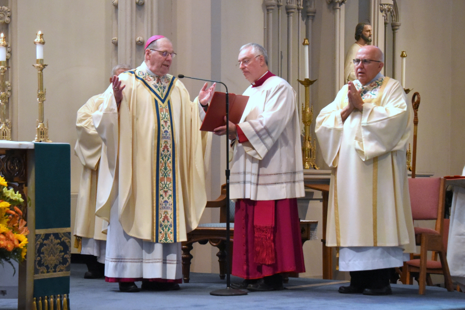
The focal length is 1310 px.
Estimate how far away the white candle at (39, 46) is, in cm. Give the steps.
Edges: (39, 30), (39, 59)
True span ≈ 22.1 cm
Apparent span = 59 - 30 = 29 px
Distance from the camera = focal length * true span / apparent span = 1310 * 22.1 / 29 = 998.3 cm
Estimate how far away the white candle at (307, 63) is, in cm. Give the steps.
Edges: (306, 44), (307, 78)
True span ≈ 32.2 cm
Apparent span = sqrt((307 - 306)^2 + (78 - 44)^2) = 34 px
Distance from the camera = focal length * true span / apparent span = 1310 * 32.2 / 34 = 1240.6 cm
